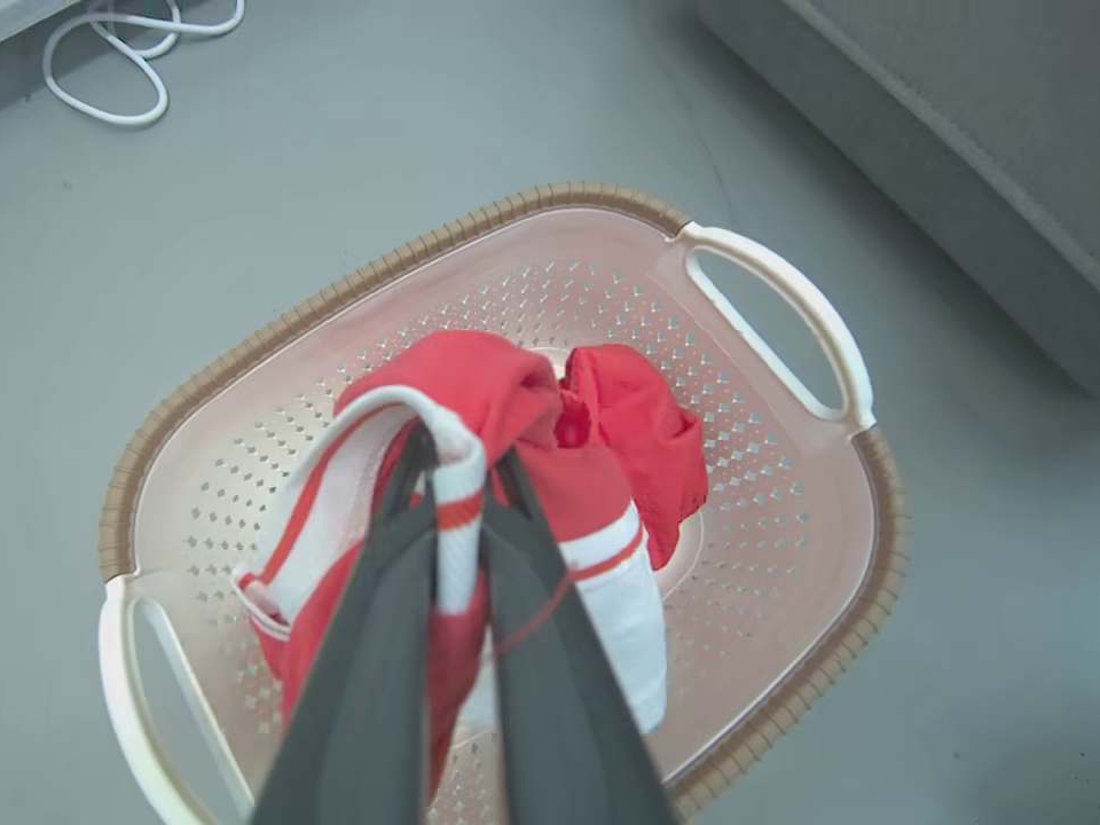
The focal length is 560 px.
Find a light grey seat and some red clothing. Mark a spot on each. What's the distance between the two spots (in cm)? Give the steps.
Light grey seat: at (1002, 139), depth ≈ 28.1 cm
Red clothing: at (641, 430), depth ≈ 27.3 cm
Difference in the image plane ≈ 25.0 cm
Depth difference = 28.1 - 27.3 = 0.8 cm
Total distance = √(difference in the image plane² + depth difference²) = √(25.0² + 0.8²) = 25.0 cm
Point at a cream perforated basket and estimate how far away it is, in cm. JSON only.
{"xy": [774, 539], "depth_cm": 27.0}
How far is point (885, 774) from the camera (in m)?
0.32
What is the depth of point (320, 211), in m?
0.44
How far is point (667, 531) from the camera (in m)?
0.28
